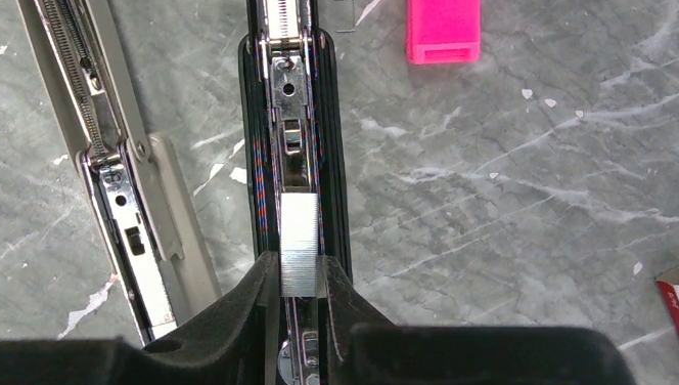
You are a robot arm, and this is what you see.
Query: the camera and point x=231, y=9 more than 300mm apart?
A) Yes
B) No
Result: B)
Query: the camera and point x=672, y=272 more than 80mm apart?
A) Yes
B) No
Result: A)
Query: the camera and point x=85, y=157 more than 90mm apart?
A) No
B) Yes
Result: B)
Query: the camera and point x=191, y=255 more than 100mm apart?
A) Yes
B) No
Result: A)
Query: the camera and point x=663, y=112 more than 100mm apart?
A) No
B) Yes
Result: B)
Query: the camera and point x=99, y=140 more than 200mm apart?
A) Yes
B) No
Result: B)
